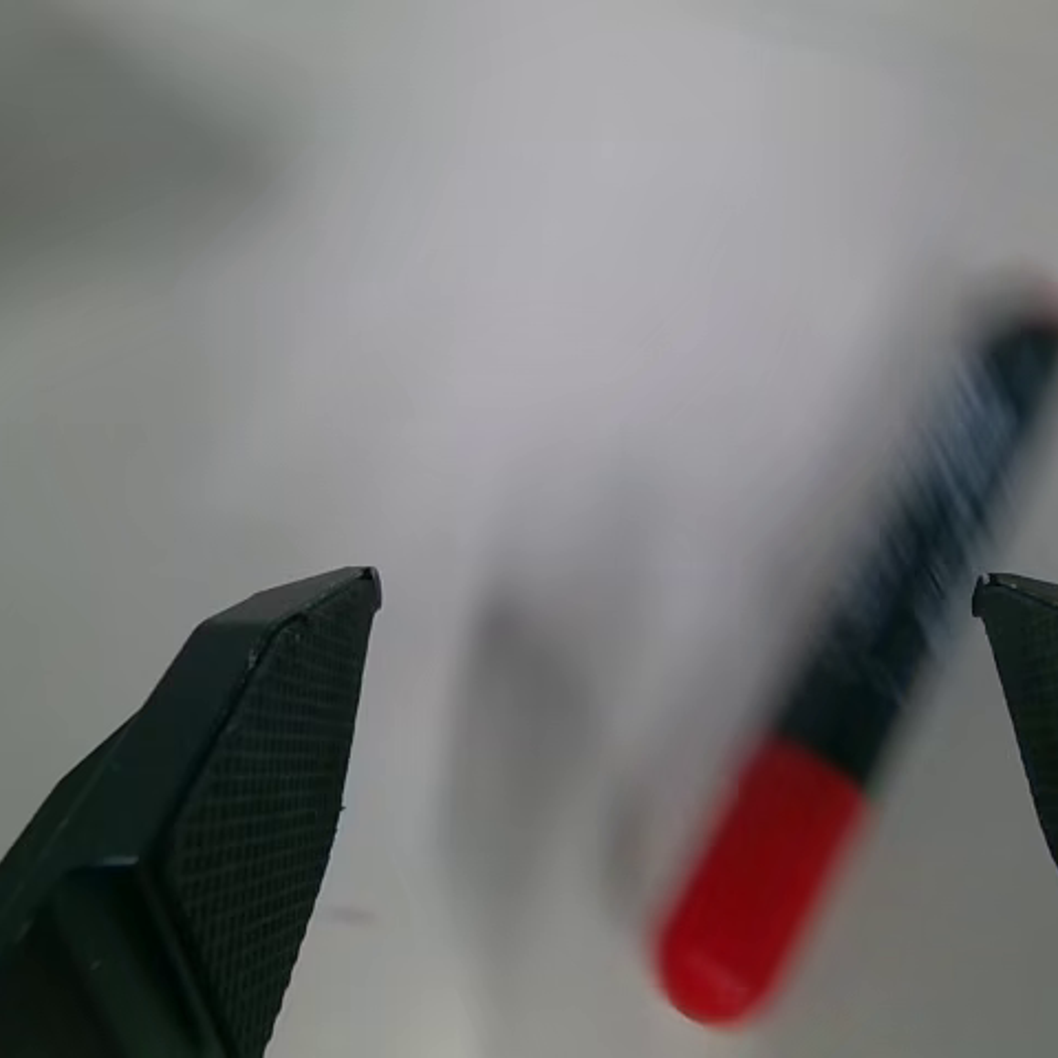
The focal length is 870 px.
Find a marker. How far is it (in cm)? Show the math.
Location: (873, 675)
Endpoints: (817, 634), (915, 685)
Apparent size = √((915 − 817)² + (685 − 634)²) = 110 px
True size ≈ 1.5 cm
Depth = focal length × true size / apparent size = 870 × 1.5 / 110 = 11.9 cm
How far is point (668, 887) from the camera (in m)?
0.116
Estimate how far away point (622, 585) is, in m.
0.133
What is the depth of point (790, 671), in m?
0.128
